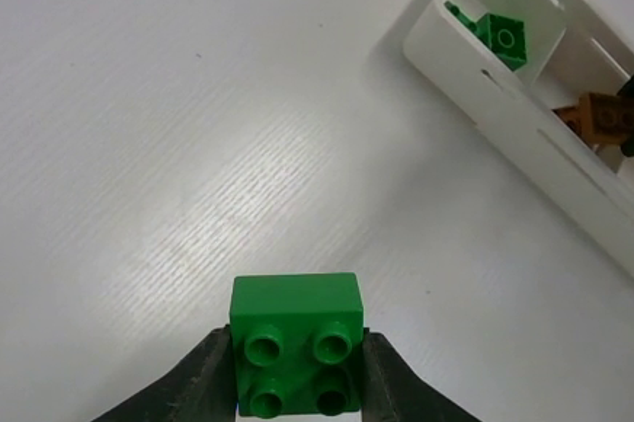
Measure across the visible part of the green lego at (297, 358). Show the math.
Physical span: about 3.5 cm
Edges: (295, 275), (299, 413)
Span in pixels = sqrt((299 - 295)^2 + (413 - 275)^2) = 138 px
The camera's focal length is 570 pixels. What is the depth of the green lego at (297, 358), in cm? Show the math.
Depth = focal length * physical span / span in pixels = 570 * 3.5 / 138 = 14.5 cm
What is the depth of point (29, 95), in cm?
29.8
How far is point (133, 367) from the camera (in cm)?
30.0
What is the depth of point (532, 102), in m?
0.349
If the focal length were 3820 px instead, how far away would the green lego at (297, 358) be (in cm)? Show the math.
Depth = focal length * physical span / span in pixels = 3820 * 3.5 / 138 = 96.9 cm
